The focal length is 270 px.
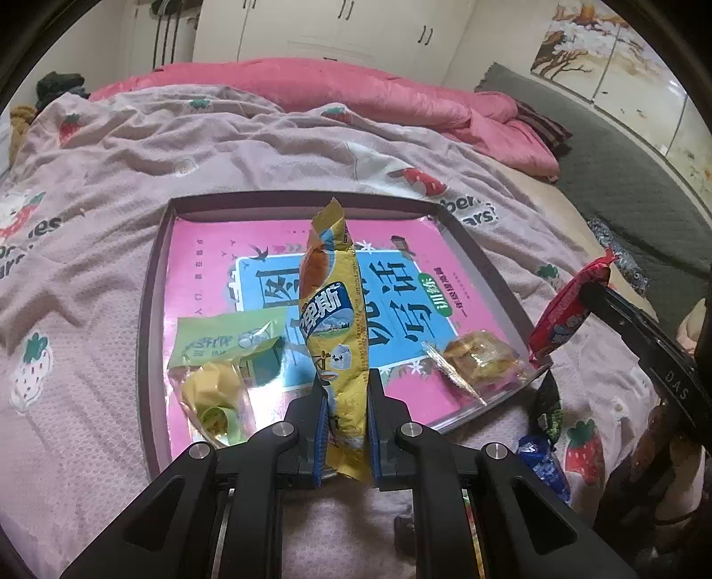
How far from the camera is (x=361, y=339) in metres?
0.105

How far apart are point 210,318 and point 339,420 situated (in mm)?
113

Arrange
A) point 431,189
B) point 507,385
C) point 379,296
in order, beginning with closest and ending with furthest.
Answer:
point 507,385, point 379,296, point 431,189

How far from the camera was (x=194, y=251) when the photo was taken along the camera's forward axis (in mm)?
197

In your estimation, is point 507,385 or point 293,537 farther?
point 507,385

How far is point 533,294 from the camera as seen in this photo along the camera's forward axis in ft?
1.012

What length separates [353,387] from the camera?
99 mm

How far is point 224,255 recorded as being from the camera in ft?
0.679

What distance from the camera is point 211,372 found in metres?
0.121

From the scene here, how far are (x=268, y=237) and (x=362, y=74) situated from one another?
2.395 ft

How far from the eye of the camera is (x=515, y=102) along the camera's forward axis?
1.076 metres

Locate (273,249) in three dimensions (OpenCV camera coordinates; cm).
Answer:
(-6.6, -4.8, 22.7)

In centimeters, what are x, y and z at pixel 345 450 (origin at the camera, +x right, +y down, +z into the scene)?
(-0.2, 5.8, 10.0)

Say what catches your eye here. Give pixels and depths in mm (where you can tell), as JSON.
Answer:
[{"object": "lilac strawberry blanket", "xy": [80, 250]}, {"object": "tall yellow snack packet", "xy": [332, 307], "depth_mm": 104}, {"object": "green packet", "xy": [223, 343], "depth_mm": 141}, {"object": "blue packet", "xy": [543, 463], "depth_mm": 128}, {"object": "clear-wrapped pastry", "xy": [476, 361]}, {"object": "shallow tray", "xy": [154, 285], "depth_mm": 151}]

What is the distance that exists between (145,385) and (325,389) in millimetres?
101

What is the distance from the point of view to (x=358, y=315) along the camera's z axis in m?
0.106

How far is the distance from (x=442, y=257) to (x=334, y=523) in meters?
0.267

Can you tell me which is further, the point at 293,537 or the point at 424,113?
the point at 424,113
